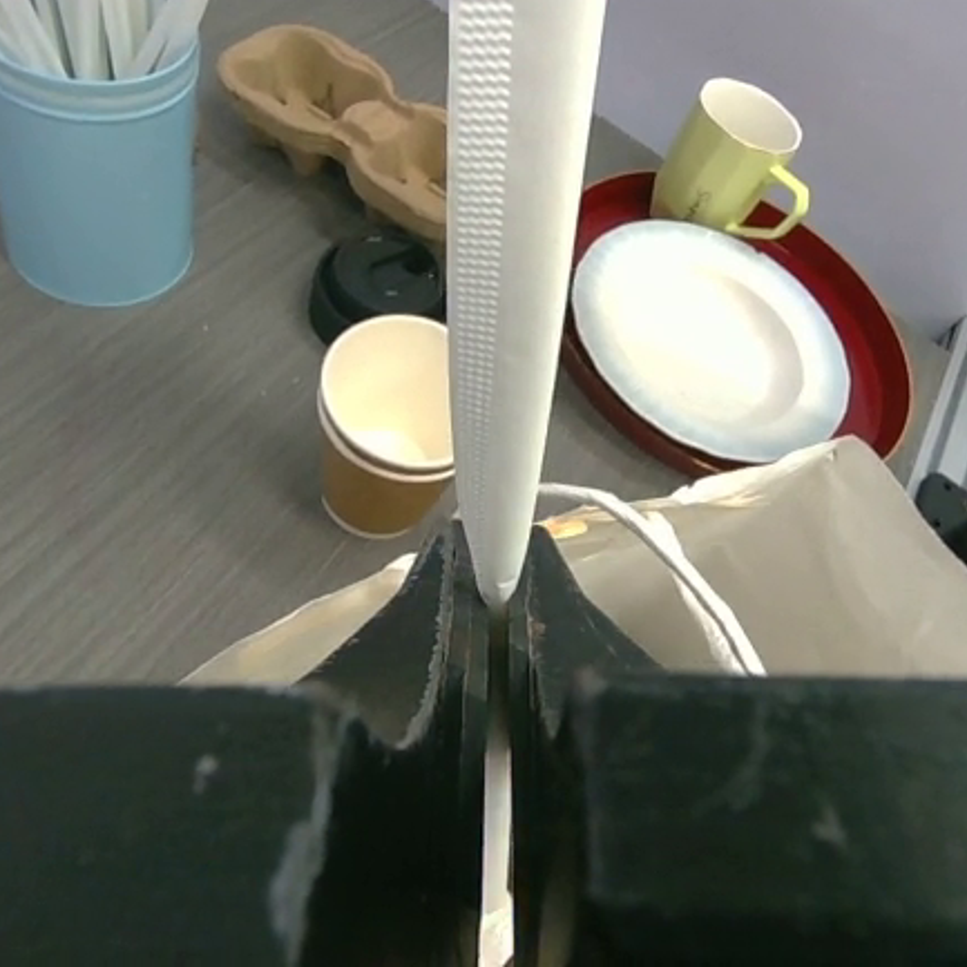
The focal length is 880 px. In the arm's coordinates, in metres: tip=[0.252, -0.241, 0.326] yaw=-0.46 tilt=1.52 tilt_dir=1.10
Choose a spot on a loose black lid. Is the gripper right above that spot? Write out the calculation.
Loose black lid: at (374, 286)
Where the gripper would land: (309, 876)
Error right in the picture ≈ -0.007 m (measured parallel to the ground, though from here the point appears right of the landing spot)
Error up in the picture ≈ 0.318 m
Picture right, in the arm's axes = (cos(yaw), sin(yaw)) = (cos(-0.46), sin(-0.46)) = (0.896, -0.444)
Picture up, in the arm's axes = (-sin(yaw), cos(yaw)) = (0.444, 0.896)
Move = error right × picture right + error up × picture up = -0.007 × (0.896, -0.444) + 0.318 × (0.444, 0.896) = (0.135, 0.288) m
New position = tip + move = (0.252, -0.241) + (0.135, 0.288) = (0.387, 0.047) m
Distance to move = √(0.135² + 0.288²) = 0.318 m
Lined up (within 0.02 m)? 0.318 ≥ 0.02, so no
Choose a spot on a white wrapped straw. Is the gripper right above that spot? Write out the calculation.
White wrapped straw: at (523, 233)
Where the gripper would land: (309, 876)
Error right in the picture ≈ -0.017 m (measured parallel to the ground, though from here the point appears right of the landing spot)
Error up in the picture ≈ -0.009 m (measured parallel to the ground, though from here the point appears above the landing spot)
Picture right, in the arm's axes = (cos(yaw), sin(yaw)) = (cos(-0.46), sin(-0.46)) = (0.896, -0.444)
Picture up, in the arm's axes = (-sin(yaw), cos(yaw)) = (0.444, 0.896)
Move = error right × picture right + error up × picture up = -0.017 × (0.896, -0.444) + (-0.009) × (0.444, 0.896) = (-0.019, -0.001) m
New position = tip + move = (0.252, -0.241) + (-0.019, -0.001) = (0.233, -0.242) m
Distance to move = √((-0.019)² + (-0.001)²) = 0.019 m
Lined up (within 0.02 m)? 0.019 < 0.02, so yes
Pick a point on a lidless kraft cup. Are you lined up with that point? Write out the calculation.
Lidless kraft cup: at (389, 427)
Where the gripper would land: (309, 876)
Error right in the picture ≈ 0.005 m
Error up in the picture ≈ 0.175 m
Picture right, in the arm's axes = (cos(yaw), sin(yaw)) = (cos(-0.46), sin(-0.46)) = (0.896, -0.444)
Picture up, in the arm's axes = (-sin(yaw), cos(yaw)) = (0.444, 0.896)
Move = error right × picture right + error up × picture up = 0.005 × (0.896, -0.444) + 0.175 × (0.444, 0.896) = (0.082, 0.155) m
New position = tip + move = (0.252, -0.241) + (0.082, 0.155) = (0.334, -0.086) m
Distance to move = √(0.082² + 0.155²) = 0.175 m
Lined up (within 0.02 m)? 0.175 ≥ 0.02, so no
